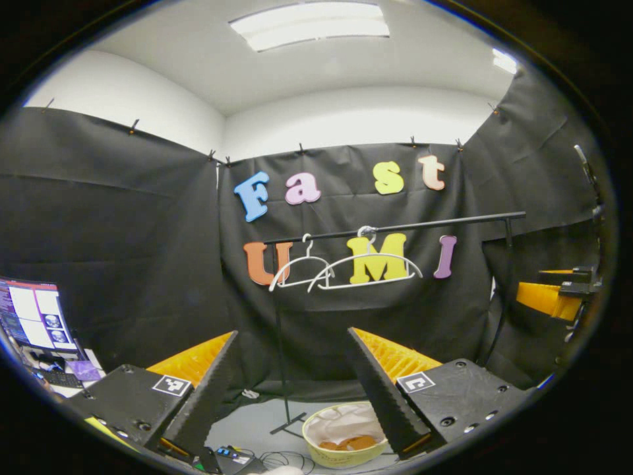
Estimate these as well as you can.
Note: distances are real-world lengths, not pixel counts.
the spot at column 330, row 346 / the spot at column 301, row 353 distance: 19.0 centimetres.
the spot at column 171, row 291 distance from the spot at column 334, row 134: 185.6 centimetres.
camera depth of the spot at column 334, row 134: 171.8 centimetres.
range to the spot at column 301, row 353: 110.5 centimetres.
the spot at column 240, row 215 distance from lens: 127.6 centimetres.
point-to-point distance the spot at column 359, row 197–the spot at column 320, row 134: 100.7 centimetres.
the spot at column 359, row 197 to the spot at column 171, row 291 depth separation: 37.1 centimetres.
